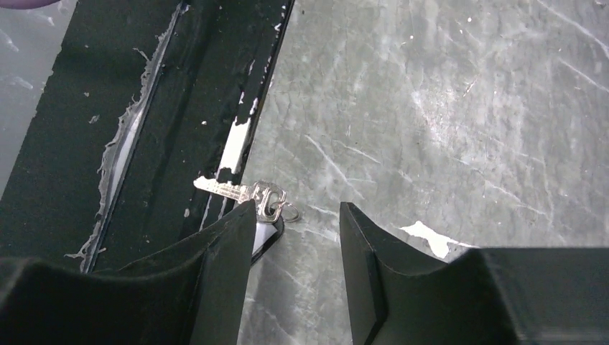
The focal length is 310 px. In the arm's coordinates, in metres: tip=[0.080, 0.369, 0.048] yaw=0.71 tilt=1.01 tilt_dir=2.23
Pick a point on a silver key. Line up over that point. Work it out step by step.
Silver key: pixel (258, 192)
Spot straight below the gripper: (295, 210)
Error right in the picture ≈ -0.022 m
Error up in the picture ≈ 0.011 m
Picture right, in the arm's axes = (cos(yaw), sin(yaw)) = (cos(0.71), sin(0.71)) = (0.758, 0.652)
Picture up, in the arm's axes = (-sin(yaw), cos(yaw)) = (-0.652, 0.758)
Move = error right × picture right + error up × picture up = -0.022 × (0.758, 0.652) + 0.011 × (-0.652, 0.758) = (-0.024, -0.006) m
Goal = tip + move = (0.080, 0.369) + (-0.024, -0.006) = (0.056, 0.363) m
Distance to move = √((-0.024)² + (-0.006)²) = 0.025 m
Lined up before moving (within 0.02 m)? 0.025 ≥ 0.02, so no
